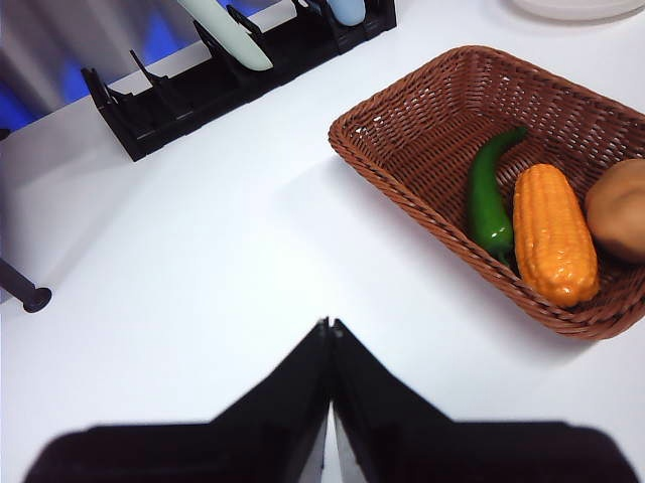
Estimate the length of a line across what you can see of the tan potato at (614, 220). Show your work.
Real span ≈ 6.5 cm
Endpoints: (614, 165), (614, 254)
Apparent span = 254 − 165 = 89 px
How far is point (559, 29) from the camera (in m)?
0.566
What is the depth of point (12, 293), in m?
0.432
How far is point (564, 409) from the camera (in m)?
0.307
